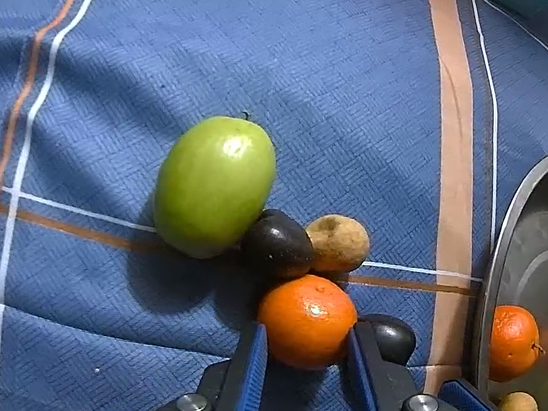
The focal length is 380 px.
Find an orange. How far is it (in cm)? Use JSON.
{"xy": [307, 316], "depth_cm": 12.6}
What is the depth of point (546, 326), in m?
0.214
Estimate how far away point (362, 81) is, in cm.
17.7
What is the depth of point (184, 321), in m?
0.138
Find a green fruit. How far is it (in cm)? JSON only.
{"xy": [218, 172], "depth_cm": 11.7}
